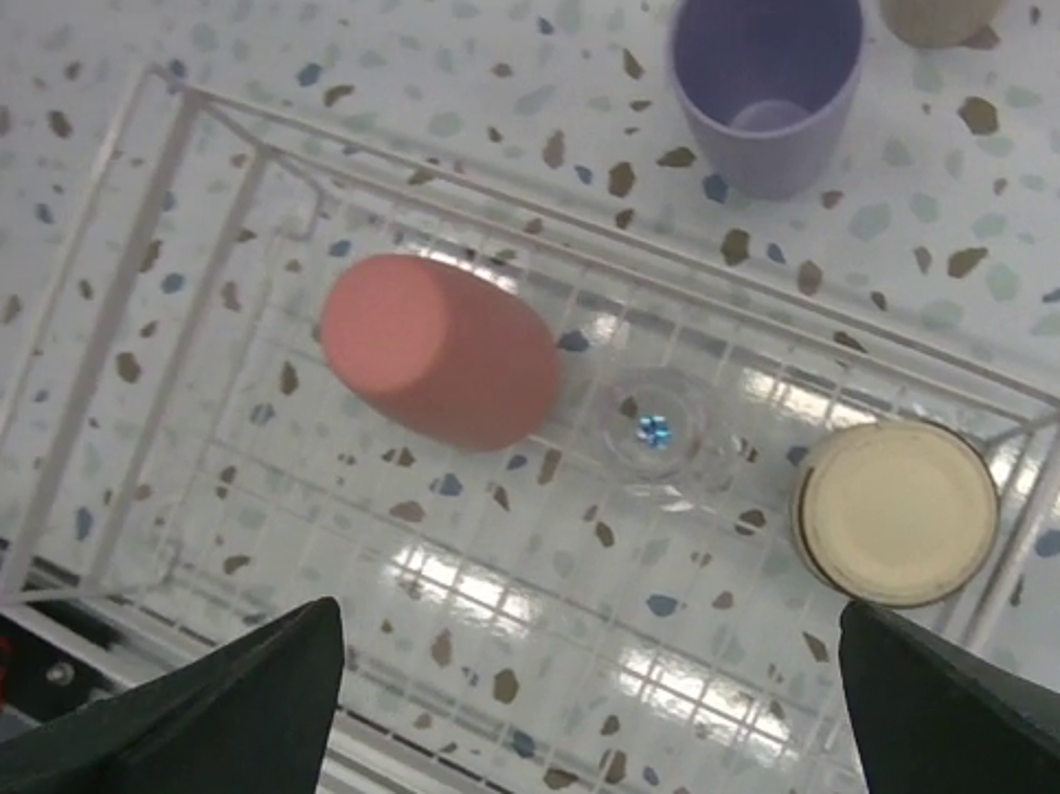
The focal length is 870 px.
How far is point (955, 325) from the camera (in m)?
0.42
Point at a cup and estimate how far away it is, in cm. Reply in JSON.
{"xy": [767, 49], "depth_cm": 38.8}
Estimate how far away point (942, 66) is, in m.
0.42
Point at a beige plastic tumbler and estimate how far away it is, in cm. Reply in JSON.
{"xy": [933, 12], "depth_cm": 38.4}
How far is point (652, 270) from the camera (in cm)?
44.8
